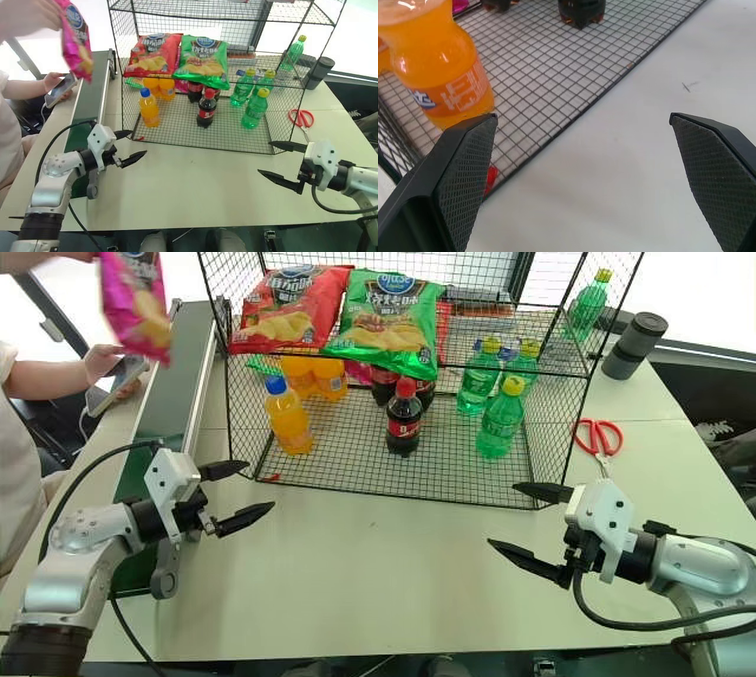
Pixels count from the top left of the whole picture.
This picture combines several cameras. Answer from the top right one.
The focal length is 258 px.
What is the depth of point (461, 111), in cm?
21.0
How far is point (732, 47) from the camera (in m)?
0.27
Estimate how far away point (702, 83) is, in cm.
24.2
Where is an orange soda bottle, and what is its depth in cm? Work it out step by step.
Pixel: (427, 50)
Edges: (390, 46), (451, 5)
Apparent size = sqrt((451 - 390)**2 + (46 - 5)**2) = 73 px
Real size ~ 4.8 cm
Depth = focal length * real size / apparent size = 258 * 4.8 / 73 = 17.0 cm
